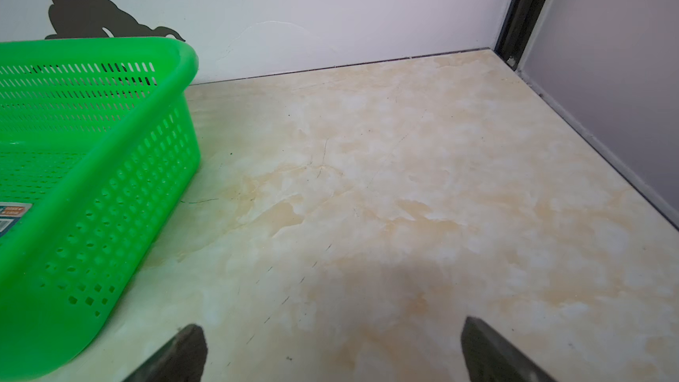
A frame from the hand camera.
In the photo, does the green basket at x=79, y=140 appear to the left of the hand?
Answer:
yes
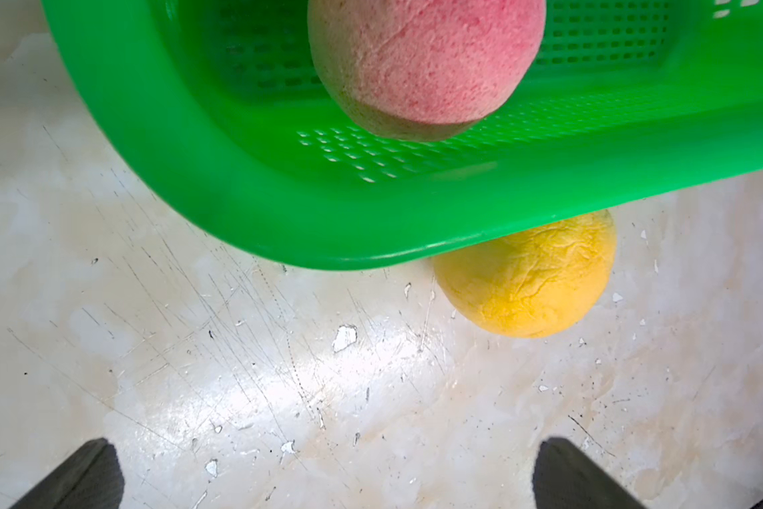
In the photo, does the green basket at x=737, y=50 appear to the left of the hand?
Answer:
no
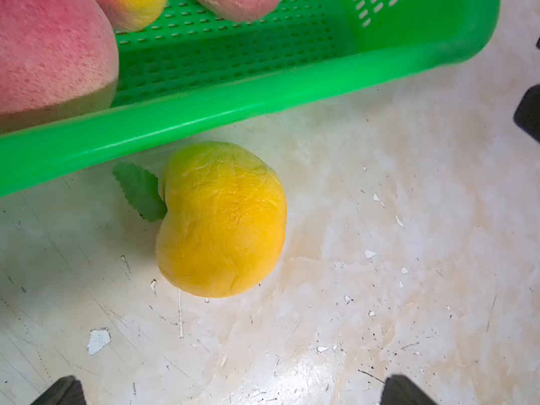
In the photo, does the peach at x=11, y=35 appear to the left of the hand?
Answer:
yes
